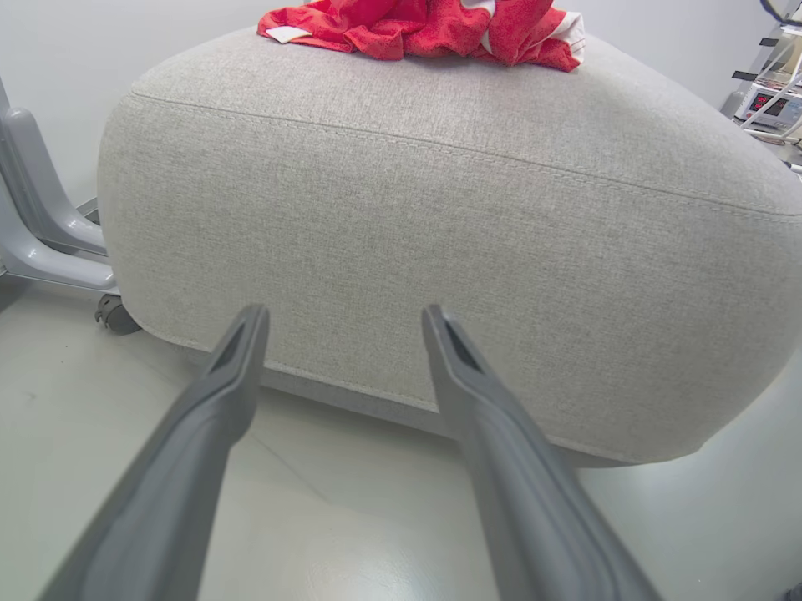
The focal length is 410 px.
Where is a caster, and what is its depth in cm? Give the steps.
Position in the image: (111, 315)
Endpoints: (101, 299), (125, 334)
Apparent span = √((125 - 101)² + (334 - 299)²) = 42 px
Physical span ≈ 5.4 cm
Distance = focal length · physical span / apparent span = 410 · 5.4 / 42 = 52.7 cm
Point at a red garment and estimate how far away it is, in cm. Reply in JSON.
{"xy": [509, 32], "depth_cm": 29.0}
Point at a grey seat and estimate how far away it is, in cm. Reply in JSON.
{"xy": [345, 189], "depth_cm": 26.5}
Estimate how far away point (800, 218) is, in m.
0.239
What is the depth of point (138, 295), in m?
0.368
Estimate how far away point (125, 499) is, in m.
0.059
